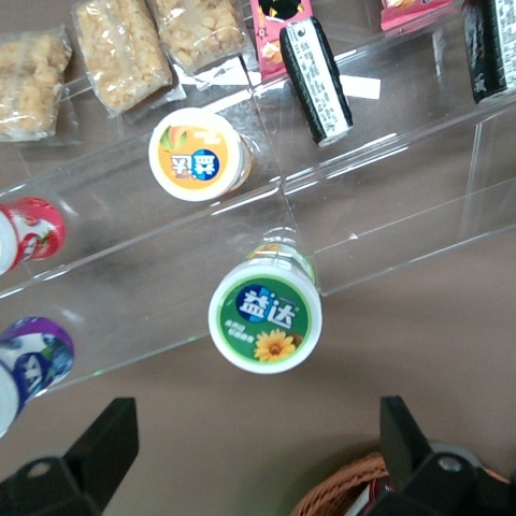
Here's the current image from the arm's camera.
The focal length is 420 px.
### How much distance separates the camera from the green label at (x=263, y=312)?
~0.196 m.

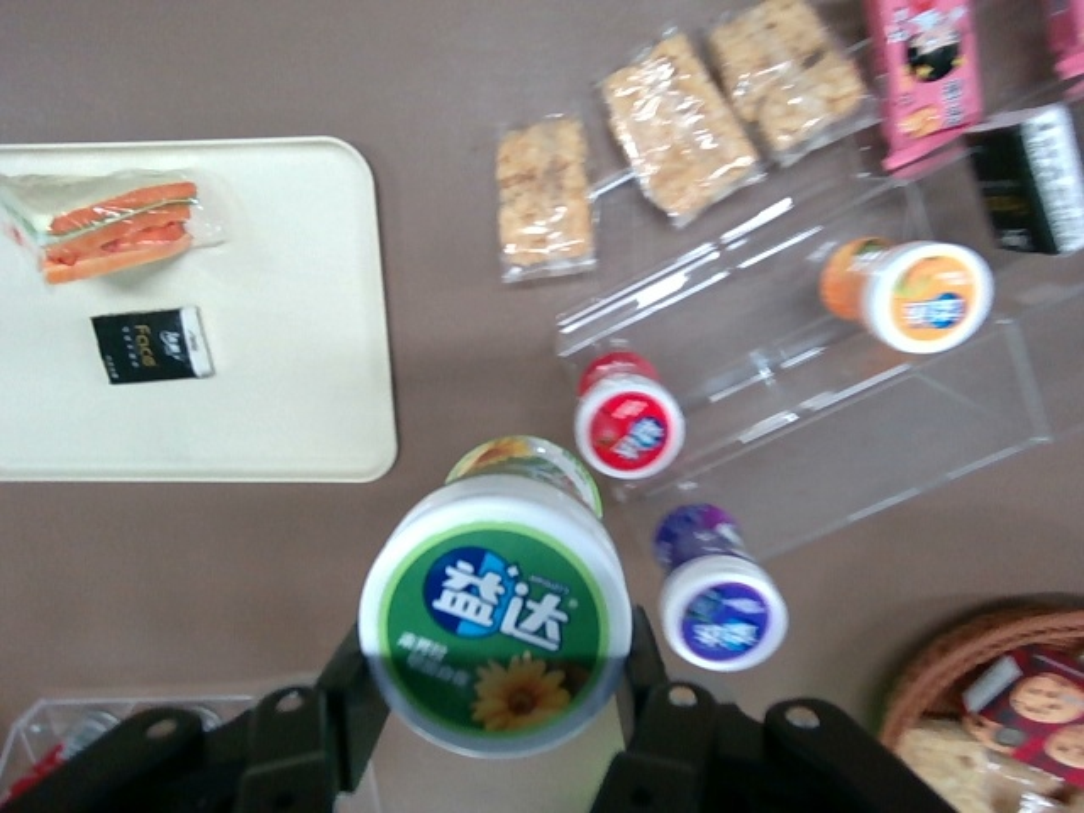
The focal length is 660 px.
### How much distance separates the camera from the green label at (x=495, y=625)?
~0.127 m.

